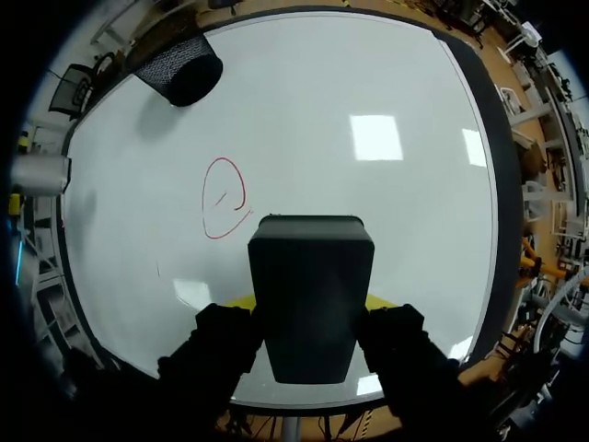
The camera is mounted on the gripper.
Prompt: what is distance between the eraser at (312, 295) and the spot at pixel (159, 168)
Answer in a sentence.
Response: The straight-line distance between the eraser at (312, 295) and the spot at pixel (159, 168) is 21.7cm.

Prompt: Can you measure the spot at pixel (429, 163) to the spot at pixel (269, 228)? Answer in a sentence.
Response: Measured point to point, the spot at pixel (429, 163) and the spot at pixel (269, 228) are 18.3cm apart.

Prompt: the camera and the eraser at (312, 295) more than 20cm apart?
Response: No

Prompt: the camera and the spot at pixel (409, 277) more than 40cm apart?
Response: No

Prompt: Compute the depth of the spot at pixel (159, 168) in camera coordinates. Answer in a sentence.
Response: In camera coordinates, the spot at pixel (159, 168) has a depth of 17.2cm.

